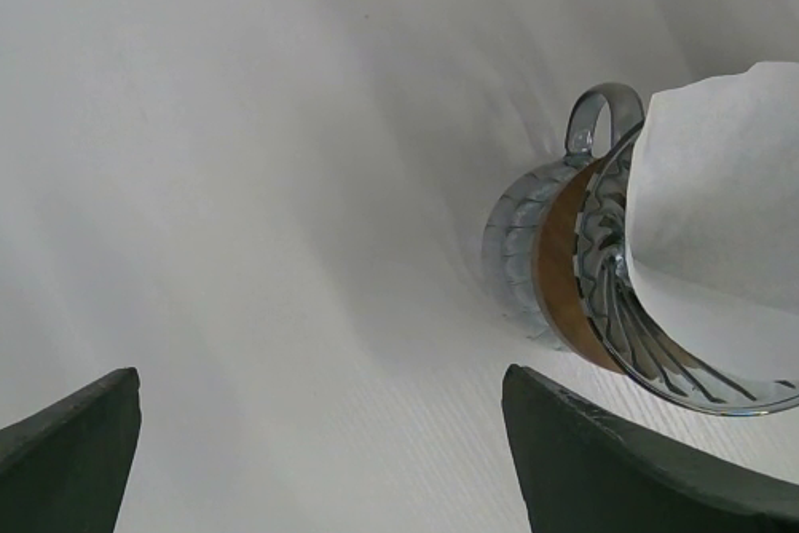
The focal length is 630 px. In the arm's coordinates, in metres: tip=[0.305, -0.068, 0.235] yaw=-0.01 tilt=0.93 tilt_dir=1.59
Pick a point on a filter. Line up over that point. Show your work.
Filter: at (745, 189)
Going straight down, the gripper lands at: (344, 352)
Gap right in the image ≈ 0.151 m
Gap up in the image ≈ 0.063 m
Image right, in the arm's axes = (cos(yaw), sin(yaw)) = (cos(-0.01), sin(-0.01)) = (1.000, -0.010)
Image up, in the arm's axes = (-sin(yaw), cos(yaw)) = (0.010, 1.000)
Move = gap right × image right + gap up × image up = 0.151 × (1.000, -0.010) + 0.063 × (0.010, 1.000) = (0.152, 0.061) m
New position = tip + move = (0.305, -0.068) + (0.152, 0.061) = (0.457, -0.007) m
Length of the move = √(0.152² + 0.061²) = 0.164 m
Lined up before moving (within 0.02 m)? 0.164 ≥ 0.02, so no
